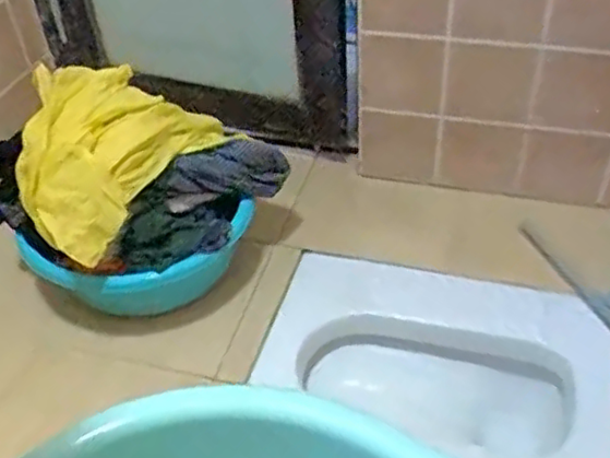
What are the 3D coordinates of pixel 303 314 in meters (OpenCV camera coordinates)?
(-0.002, 0.146, 1.206)

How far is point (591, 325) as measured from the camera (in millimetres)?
1091

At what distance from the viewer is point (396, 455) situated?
21.11 inches

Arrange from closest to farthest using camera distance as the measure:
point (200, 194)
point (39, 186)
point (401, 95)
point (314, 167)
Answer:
point (39, 186) → point (200, 194) → point (401, 95) → point (314, 167)

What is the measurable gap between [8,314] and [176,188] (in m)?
0.329

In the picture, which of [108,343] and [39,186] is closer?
[39,186]

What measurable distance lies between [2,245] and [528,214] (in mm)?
946

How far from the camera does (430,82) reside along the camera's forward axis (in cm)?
121.8

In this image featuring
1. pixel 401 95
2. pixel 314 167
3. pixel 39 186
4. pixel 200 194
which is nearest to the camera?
pixel 39 186

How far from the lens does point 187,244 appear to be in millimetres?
1087

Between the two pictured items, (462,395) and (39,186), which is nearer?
(39,186)

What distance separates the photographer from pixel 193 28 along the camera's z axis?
4.866 feet

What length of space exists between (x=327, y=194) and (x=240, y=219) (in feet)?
1.255

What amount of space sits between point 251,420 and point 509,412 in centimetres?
64.4

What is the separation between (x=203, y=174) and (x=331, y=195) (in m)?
0.417

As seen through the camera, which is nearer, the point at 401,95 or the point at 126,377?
the point at 126,377

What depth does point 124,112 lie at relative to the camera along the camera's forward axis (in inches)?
43.36

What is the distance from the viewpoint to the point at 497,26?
105.0cm

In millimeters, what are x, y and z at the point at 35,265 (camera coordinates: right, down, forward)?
(-415, 56, 1101)

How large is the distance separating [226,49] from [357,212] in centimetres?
42.9

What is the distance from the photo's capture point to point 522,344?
1.110m

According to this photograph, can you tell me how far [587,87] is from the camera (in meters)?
1.146

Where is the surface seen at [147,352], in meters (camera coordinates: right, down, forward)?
(-0.248, 0.195, 1.118)
